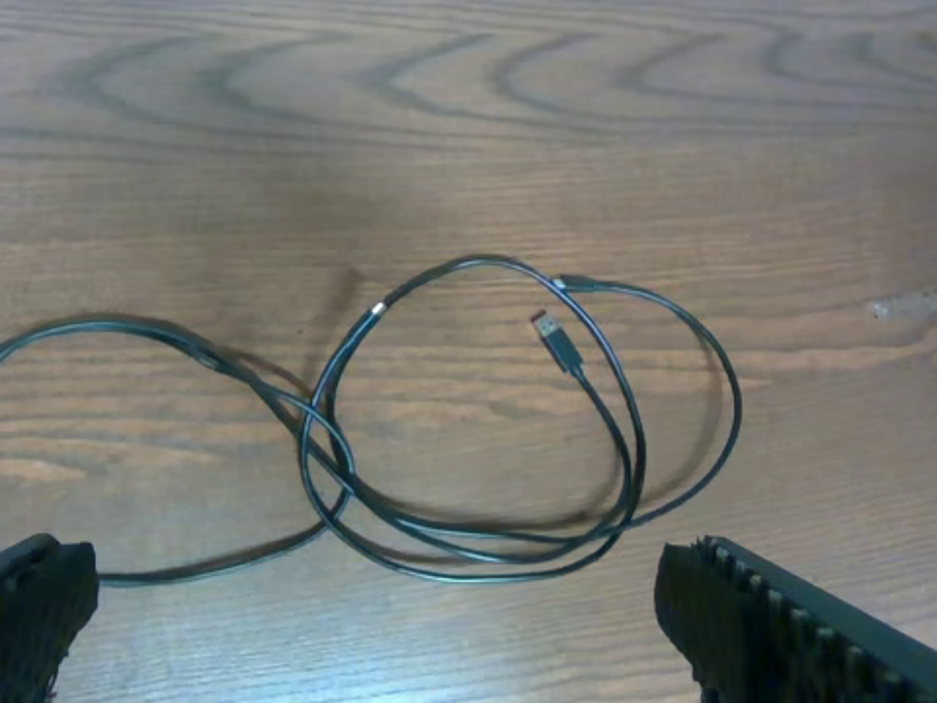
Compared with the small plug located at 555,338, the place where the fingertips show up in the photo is lower.
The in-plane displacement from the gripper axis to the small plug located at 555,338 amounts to 11.5 centimetres to the right and 10.3 centimetres down.
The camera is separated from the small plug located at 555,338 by 41.5 centimetres.
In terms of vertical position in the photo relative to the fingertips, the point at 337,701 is further down.
